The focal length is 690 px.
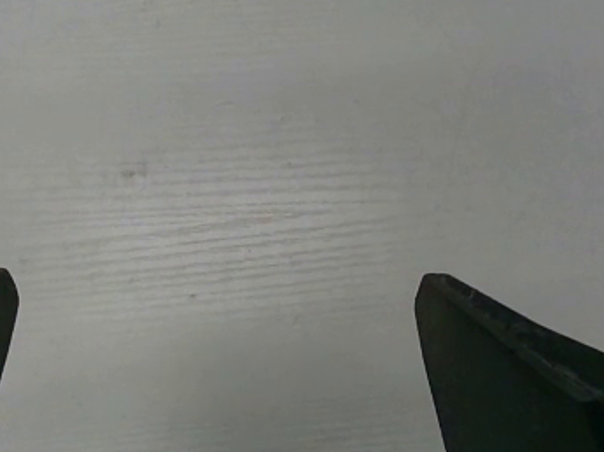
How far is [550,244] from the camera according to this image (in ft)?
0.986

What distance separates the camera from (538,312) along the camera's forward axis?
0.976ft

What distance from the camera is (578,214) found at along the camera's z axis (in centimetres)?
30.2

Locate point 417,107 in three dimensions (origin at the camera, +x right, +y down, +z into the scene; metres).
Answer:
(0.050, -0.052, 0.304)

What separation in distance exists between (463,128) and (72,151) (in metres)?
0.172

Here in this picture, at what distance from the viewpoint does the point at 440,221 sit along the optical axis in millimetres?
299

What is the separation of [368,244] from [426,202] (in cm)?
3.1

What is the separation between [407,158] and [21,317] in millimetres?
181

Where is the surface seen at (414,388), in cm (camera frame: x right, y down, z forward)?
(4.6, 6.7, 29.2)

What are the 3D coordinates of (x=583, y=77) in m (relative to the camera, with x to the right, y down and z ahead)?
(0.123, -0.065, 0.309)

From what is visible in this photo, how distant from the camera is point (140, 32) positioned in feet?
0.991

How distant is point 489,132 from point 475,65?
30 millimetres

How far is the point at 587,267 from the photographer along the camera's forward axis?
30.0cm

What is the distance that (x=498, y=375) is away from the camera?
0.108 meters

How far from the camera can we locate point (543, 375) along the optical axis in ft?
0.305

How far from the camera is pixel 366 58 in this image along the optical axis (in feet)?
1.002

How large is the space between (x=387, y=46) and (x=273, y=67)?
0.168ft

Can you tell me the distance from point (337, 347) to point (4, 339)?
171mm
